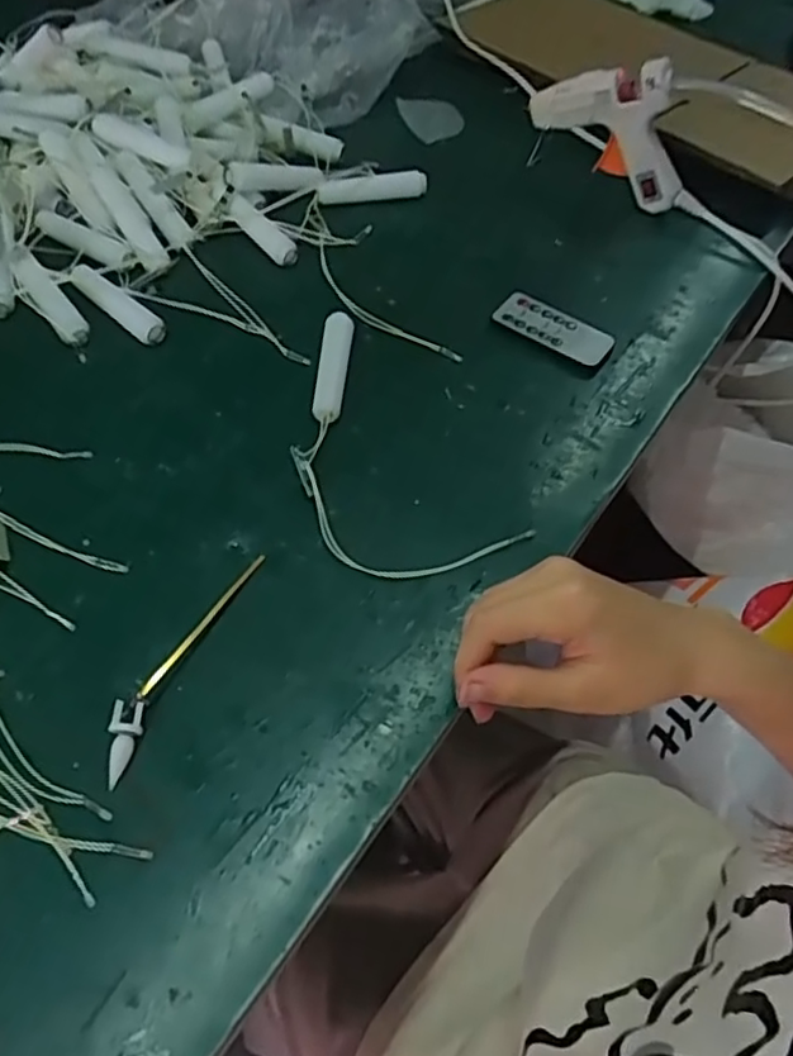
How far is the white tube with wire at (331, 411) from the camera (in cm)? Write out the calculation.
Edges: (327, 316), (520, 543)
Real size ≈ 18.0 cm
Apparent size = √((520 - 327)² + (543 - 316)²) = 298 px
Focal length ≈ 770 px
Depth = focal length · real size / apparent size = 770 · 18.0 / 298 = 46.5 cm
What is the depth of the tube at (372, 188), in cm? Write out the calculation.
Edges: (316, 194), (427, 183)
Real size ≈ 9.1 cm
Apparent size = √((427 - 316)² + (194 - 183)²) = 112 px
Depth = focal length · real size / apparent size = 770 · 9.1 / 112 = 62.6 cm
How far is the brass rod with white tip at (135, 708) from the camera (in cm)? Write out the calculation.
Edges: (261, 555), (108, 790)
Real size ≈ 14.1 cm
Apparent size = √((261 - 108)² + (790 - 555)²) = 280 px
Depth = focal length · real size / apparent size = 770 · 14.1 / 280 = 38.8 cm
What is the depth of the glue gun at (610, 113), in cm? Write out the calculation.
Edges: (652, 59), (652, 214)
Real size ≈ 12.6 cm
Apparent size = 214 - 59 = 155 px
Depth = focal length · real size / apparent size = 770 · 12.6 / 155 = 62.6 cm
